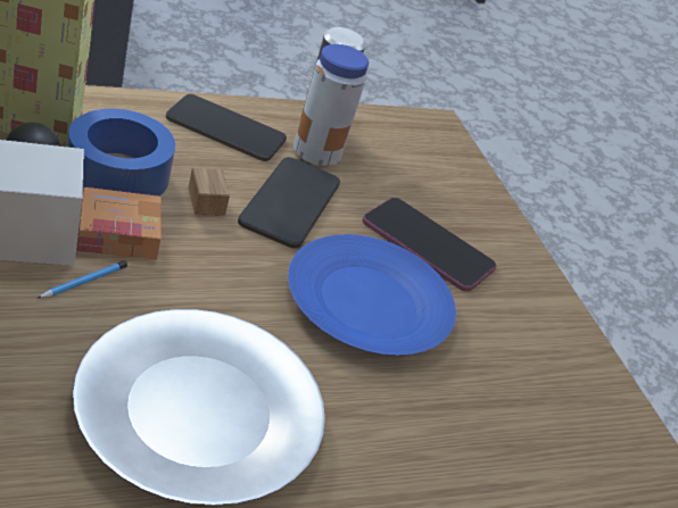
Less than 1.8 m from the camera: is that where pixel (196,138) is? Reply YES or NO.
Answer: YES
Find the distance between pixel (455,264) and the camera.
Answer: 1.081 m
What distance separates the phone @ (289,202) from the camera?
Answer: 1.087 m
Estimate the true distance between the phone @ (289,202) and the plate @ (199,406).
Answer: 0.327 m
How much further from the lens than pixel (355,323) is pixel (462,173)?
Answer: 0.285 m
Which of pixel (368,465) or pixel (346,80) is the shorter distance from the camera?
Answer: pixel (368,465)
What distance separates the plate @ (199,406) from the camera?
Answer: 0.830 m
